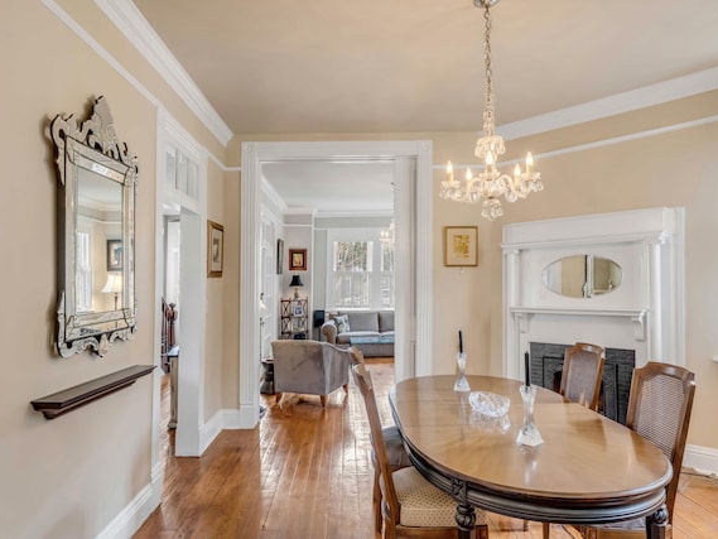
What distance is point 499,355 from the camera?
392cm

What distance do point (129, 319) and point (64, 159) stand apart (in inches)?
33.8

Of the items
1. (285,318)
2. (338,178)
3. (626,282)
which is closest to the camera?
(626,282)

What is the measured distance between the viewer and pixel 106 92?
2004 millimetres

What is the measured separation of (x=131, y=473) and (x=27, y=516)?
2.56ft

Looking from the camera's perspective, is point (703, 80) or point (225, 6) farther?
point (703, 80)

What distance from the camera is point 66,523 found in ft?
5.57

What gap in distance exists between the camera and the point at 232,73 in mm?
2879

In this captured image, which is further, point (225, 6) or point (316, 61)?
point (316, 61)

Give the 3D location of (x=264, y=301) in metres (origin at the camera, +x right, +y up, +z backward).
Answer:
(-1.55, -0.52, -6.70)

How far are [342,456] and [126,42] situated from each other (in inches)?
124

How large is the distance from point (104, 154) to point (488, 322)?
11.1ft

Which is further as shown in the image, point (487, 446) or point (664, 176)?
point (664, 176)

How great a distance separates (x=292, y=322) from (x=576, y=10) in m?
6.71

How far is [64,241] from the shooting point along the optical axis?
1.65 metres

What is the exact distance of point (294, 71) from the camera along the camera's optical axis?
112 inches

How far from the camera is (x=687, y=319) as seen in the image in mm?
3059

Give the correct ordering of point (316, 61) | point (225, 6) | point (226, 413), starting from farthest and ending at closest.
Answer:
point (226, 413), point (316, 61), point (225, 6)

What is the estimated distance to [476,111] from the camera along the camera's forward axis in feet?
11.6

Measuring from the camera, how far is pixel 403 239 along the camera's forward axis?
4043mm

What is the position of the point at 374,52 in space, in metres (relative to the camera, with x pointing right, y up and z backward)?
(0.09, 1.38, -2.61)

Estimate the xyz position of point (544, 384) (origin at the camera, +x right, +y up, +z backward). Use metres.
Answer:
(1.65, -1.02, -3.69)

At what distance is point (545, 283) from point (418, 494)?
8.46 feet
